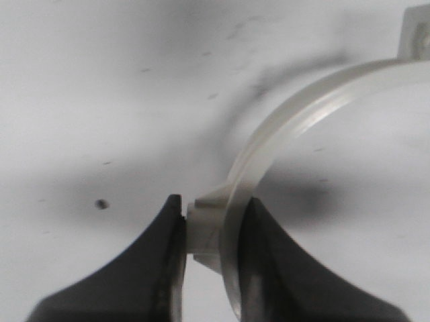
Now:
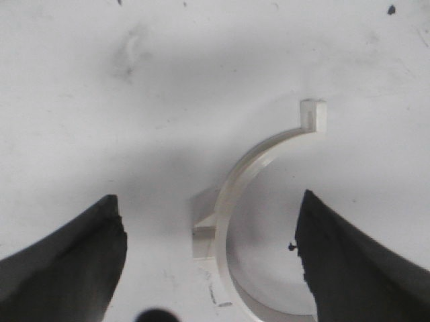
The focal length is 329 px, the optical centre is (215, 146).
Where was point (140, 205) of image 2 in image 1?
out of view
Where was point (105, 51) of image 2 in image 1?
out of view
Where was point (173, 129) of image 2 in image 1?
out of view
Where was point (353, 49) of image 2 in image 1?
out of view
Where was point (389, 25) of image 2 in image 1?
out of view
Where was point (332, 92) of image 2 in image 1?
out of view
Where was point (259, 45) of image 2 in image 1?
out of view
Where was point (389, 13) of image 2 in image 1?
out of view
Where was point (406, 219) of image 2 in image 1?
out of view
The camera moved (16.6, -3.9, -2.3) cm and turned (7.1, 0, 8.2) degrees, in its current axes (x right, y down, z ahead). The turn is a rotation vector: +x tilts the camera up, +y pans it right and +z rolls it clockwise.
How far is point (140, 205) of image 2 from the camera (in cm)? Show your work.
Same point in image 1: out of view, so can't triangulate
Estimated depth ≈ 18.2 cm
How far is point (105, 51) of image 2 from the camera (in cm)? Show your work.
Same point in image 1: out of view, so can't triangulate
Estimated depth ≈ 16.9 cm
